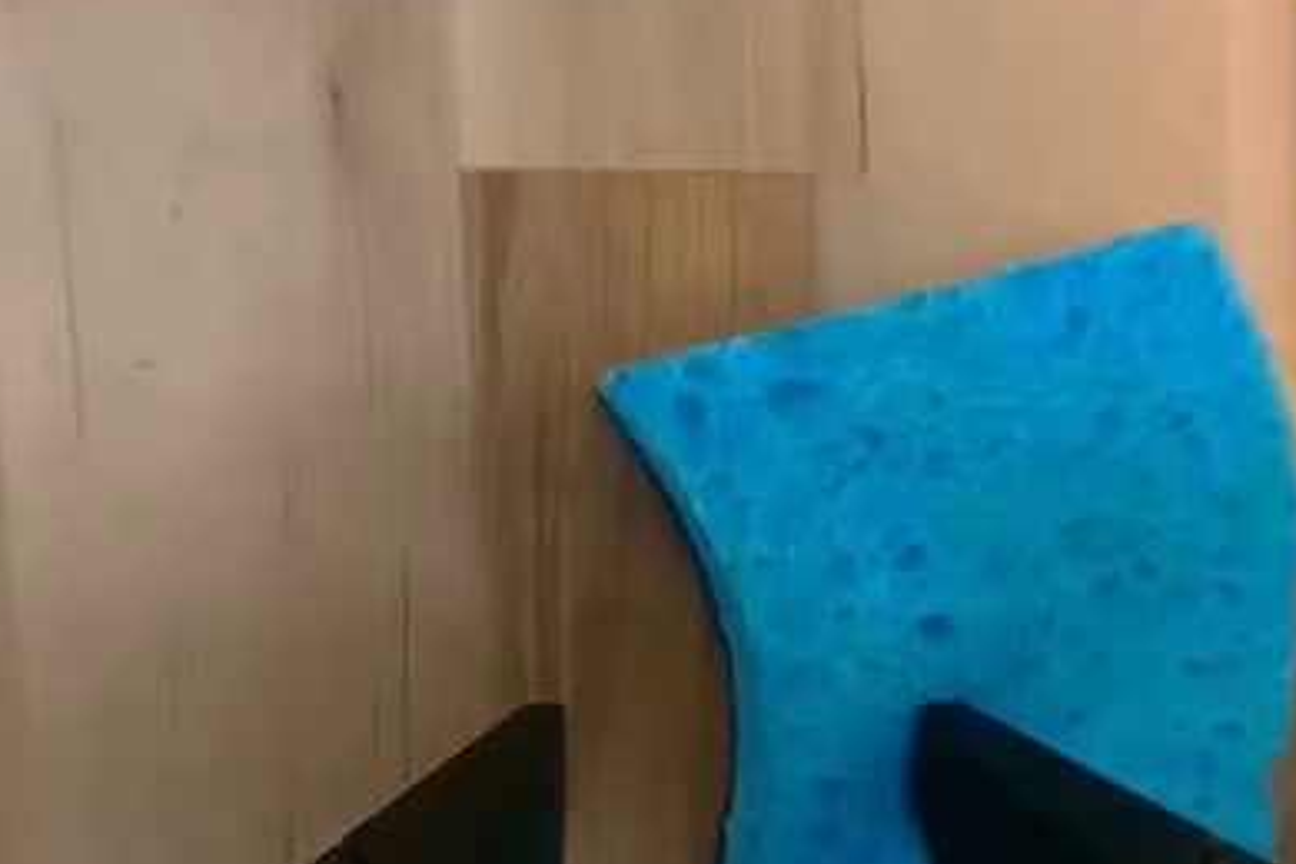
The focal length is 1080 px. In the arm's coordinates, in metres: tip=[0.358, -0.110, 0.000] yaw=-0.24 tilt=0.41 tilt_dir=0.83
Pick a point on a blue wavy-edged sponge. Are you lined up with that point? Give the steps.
Blue wavy-edged sponge: pixel (1001, 626)
Where the gripper would land: (759, 746)
Offset right in the picture: about 0.022 m
Offset up in the picture: about 0.013 m
Picture right, in the arm's axes = (cos(yaw), sin(yaw)) = (cos(-0.24), sin(-0.24)) = (0.971, -0.238)
Picture up, in the arm's axes = (-sin(yaw), cos(yaw)) = (0.238, 0.971)
Move = offset right * picture right + offset up * picture up = 0.022 * (0.971, -0.238) + 0.013 * (0.238, 0.971) = (0.024, 0.007) m
Goal = tip + move = (0.358, -0.110) + (0.024, 0.007) = (0.382, -0.103) m
Distance to move = sqrt(0.024^2 + 0.007^2) = 0.025 m
Lined up (within 0.02 m)? 0.025 >= 0.02, so no
